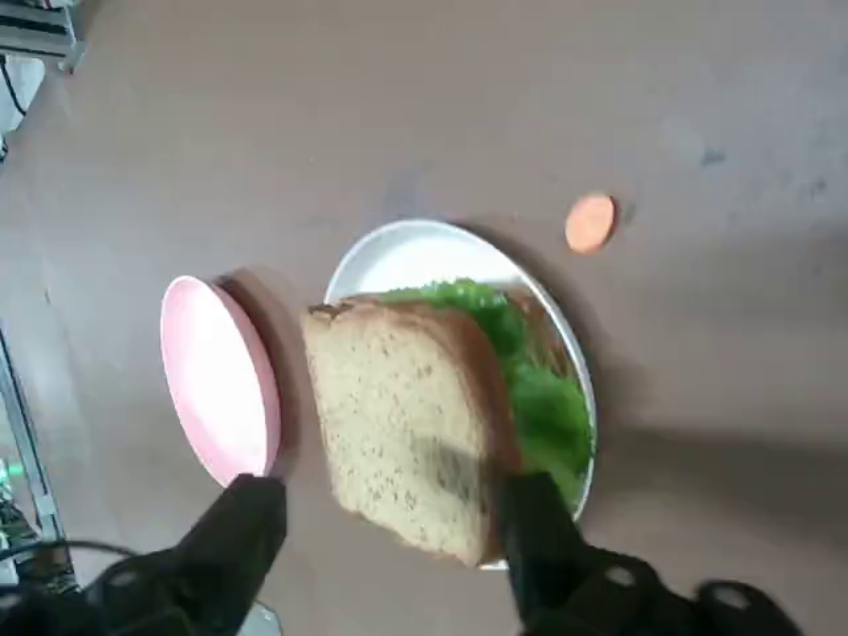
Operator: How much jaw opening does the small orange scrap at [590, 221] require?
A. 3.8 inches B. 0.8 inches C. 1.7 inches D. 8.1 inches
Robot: B
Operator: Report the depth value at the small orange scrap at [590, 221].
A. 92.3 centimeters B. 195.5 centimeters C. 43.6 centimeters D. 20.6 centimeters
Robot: D
